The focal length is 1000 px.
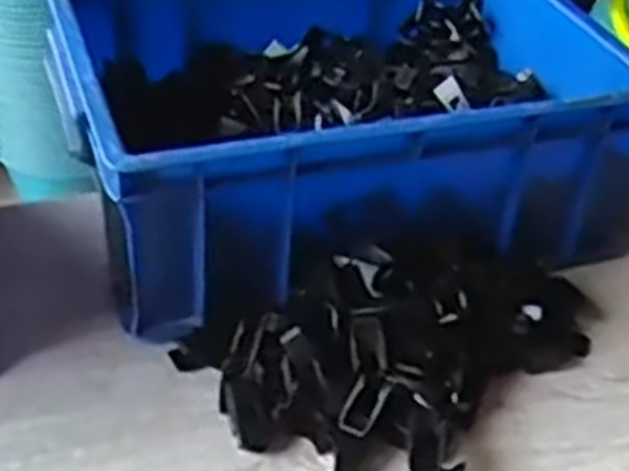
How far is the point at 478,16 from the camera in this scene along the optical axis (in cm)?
75.4

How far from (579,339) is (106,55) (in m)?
0.378

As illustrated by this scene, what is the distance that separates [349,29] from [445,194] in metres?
0.229

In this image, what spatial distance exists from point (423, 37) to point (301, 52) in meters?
0.107

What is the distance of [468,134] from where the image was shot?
55.2 centimetres

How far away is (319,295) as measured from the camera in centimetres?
55.3

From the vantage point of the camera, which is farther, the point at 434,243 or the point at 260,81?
the point at 260,81

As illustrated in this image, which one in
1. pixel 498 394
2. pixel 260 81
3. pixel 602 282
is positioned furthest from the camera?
pixel 260 81

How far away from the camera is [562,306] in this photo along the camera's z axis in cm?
60.3

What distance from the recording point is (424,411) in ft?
1.651

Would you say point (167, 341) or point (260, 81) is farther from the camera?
point (260, 81)

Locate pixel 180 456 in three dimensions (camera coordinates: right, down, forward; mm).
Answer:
(-68, 112, 508)

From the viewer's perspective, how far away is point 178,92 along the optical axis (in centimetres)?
73.7

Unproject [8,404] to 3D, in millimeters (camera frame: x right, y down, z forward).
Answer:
(-160, 88, 523)

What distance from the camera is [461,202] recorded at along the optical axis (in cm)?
58.2

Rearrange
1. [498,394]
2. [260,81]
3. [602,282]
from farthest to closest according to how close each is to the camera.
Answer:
[260,81] > [602,282] > [498,394]

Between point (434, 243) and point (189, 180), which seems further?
point (434, 243)

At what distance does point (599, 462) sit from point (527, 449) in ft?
0.125

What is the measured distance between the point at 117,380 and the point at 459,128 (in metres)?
0.232

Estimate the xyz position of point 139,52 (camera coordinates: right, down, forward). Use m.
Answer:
(-0.126, -0.131, 0.716)

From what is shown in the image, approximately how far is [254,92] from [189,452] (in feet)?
0.952

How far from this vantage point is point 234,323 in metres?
0.572

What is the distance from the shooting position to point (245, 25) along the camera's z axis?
2.372 ft
